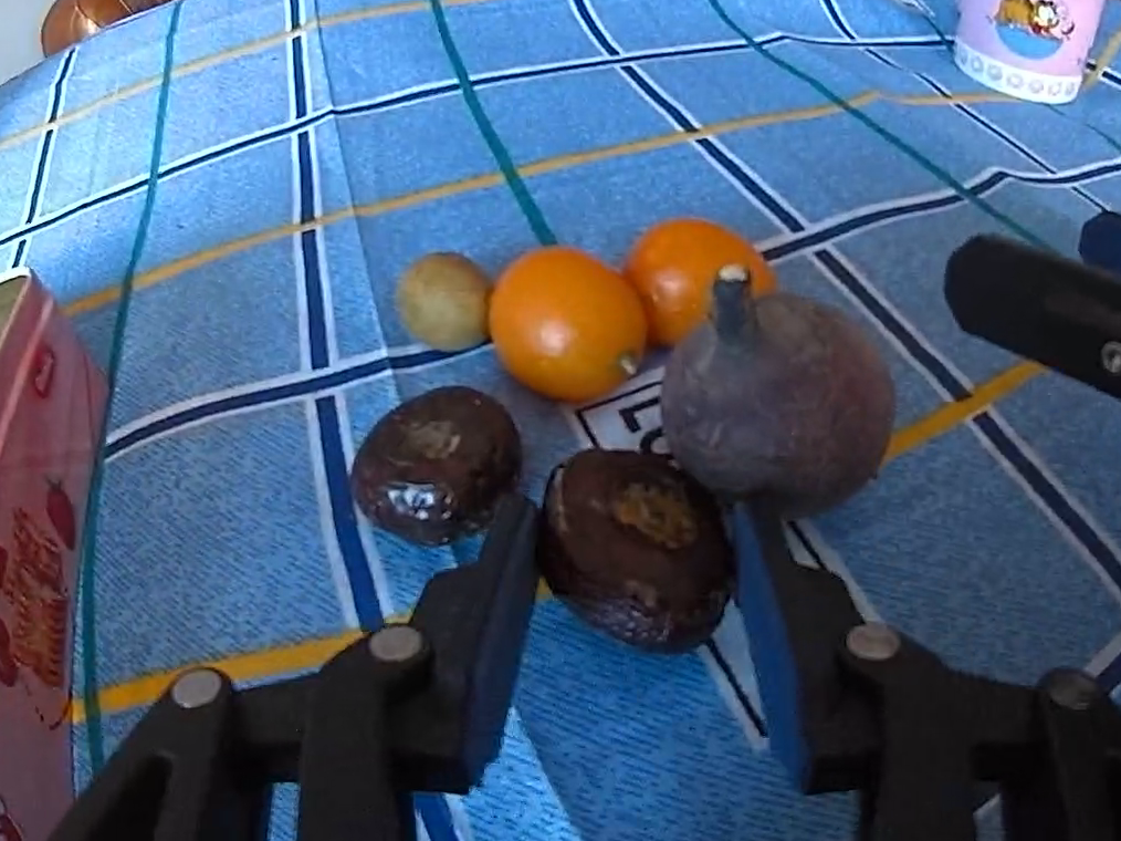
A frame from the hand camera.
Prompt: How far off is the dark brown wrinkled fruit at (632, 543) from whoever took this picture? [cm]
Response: about 11 centimeters

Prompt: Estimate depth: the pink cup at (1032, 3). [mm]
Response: about 291 millimeters

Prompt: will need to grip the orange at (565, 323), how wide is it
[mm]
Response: about 39 millimeters

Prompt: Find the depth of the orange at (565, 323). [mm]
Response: about 154 millimeters

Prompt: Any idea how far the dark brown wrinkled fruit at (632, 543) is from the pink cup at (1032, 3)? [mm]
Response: about 360 millimeters

